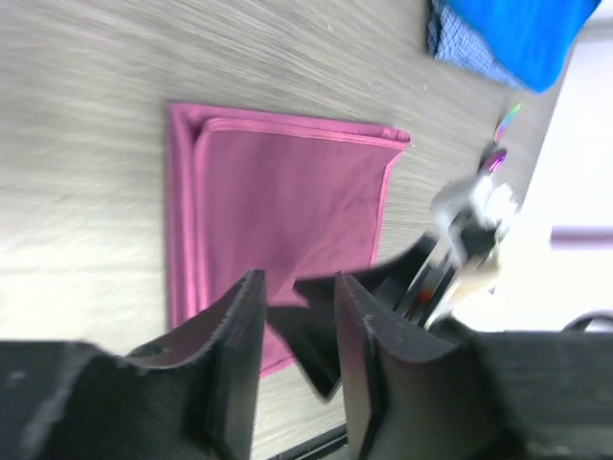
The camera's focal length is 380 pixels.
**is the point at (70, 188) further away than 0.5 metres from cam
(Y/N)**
N.

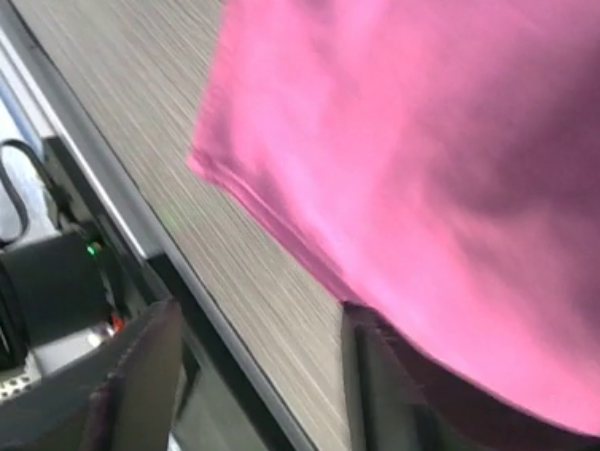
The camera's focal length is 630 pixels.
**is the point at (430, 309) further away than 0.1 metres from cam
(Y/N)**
Y.

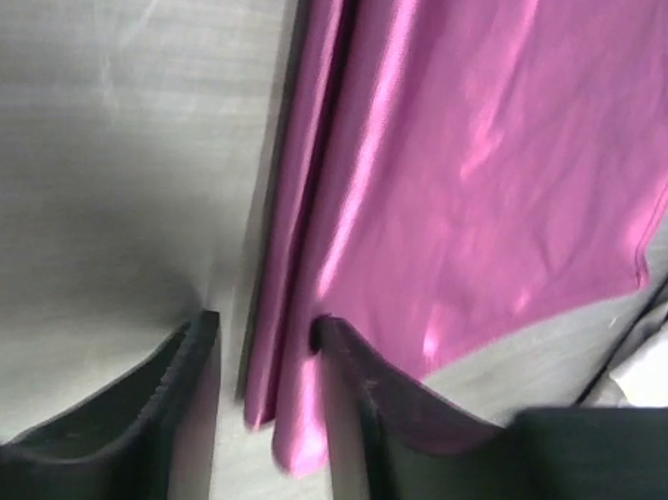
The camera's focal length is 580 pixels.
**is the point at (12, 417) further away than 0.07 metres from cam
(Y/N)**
Y.

